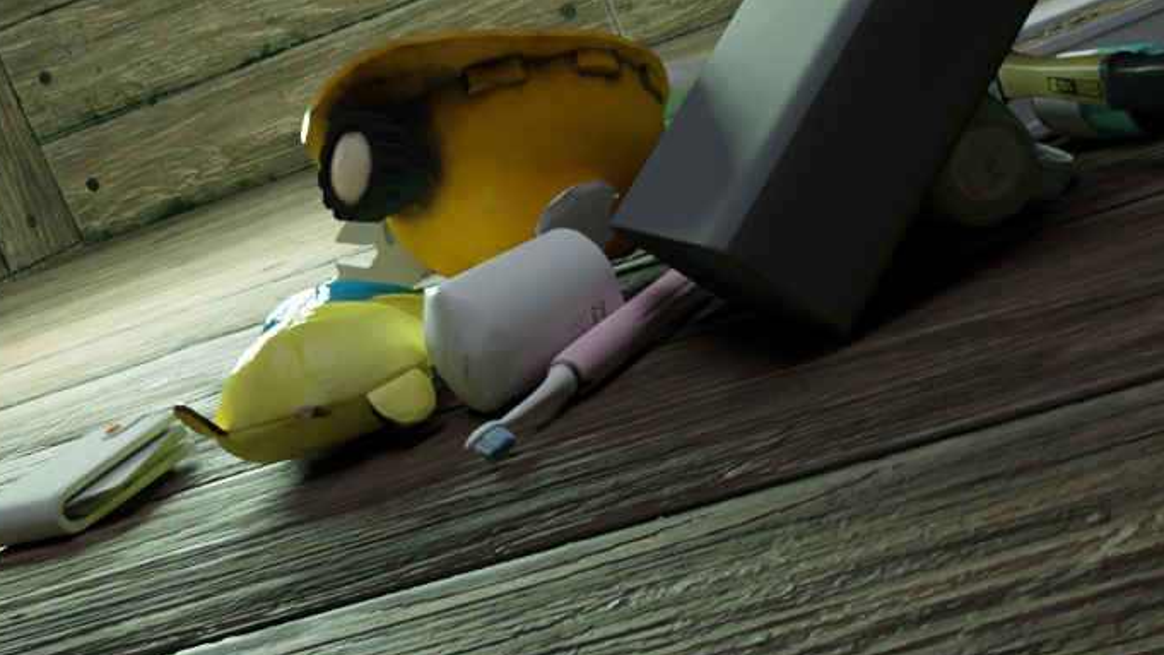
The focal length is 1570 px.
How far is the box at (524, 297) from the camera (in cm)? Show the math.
Endpoints: (424, 343), (614, 205)
Physical size ≈ 13.6 cm
Size in the image = sqrt((614 - 424)^2 + (343 - 205)^2) = 235 px
Distance from the camera = focal length * physical size / size in the image = 1570 * 13.6 / 235 = 90.9 cm
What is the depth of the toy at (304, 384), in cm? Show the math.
Endpoints: (174, 412), (423, 336)
Physical size ≈ 15.8 cm
Size in the image = sqrt((423 - 174)^2 + (412 - 336)^2) = 260 px
Distance from the camera = focal length * physical size / size in the image = 1570 * 15.8 / 260 = 95.4 cm
